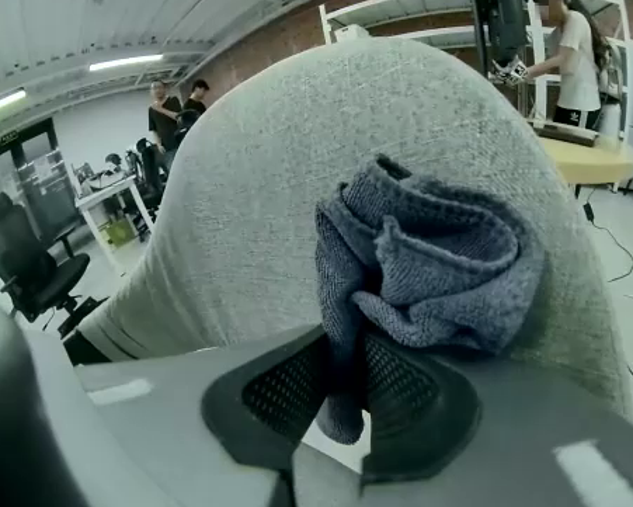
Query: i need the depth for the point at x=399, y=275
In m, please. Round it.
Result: The depth is 0.08 m.
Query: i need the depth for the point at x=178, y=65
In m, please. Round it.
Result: The depth is 3.25 m.
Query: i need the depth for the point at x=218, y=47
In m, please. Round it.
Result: The depth is 2.81 m.
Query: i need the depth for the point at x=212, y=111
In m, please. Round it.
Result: The depth is 0.15 m.
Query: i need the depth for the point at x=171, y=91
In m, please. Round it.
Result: The depth is 4.19 m.
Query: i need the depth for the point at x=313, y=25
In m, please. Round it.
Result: The depth is 1.96 m.
